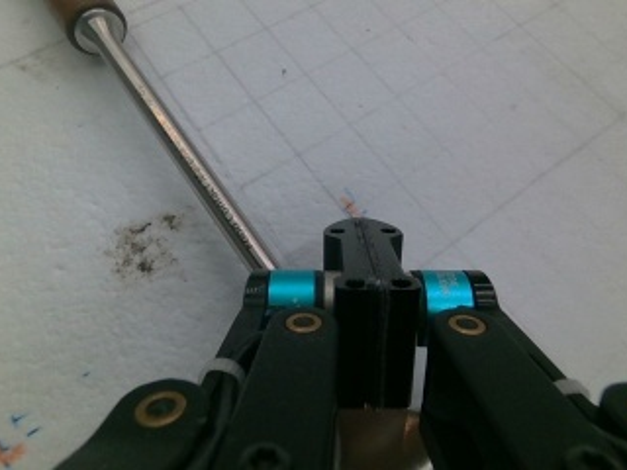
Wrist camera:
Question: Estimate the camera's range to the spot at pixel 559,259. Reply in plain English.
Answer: That's 0.120 m.

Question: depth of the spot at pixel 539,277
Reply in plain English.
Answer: Somewhere near 0.117 m.

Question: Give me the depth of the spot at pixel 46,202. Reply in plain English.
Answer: Close to 0.119 m.

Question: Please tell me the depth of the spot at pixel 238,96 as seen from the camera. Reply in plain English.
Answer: Around 0.136 m.

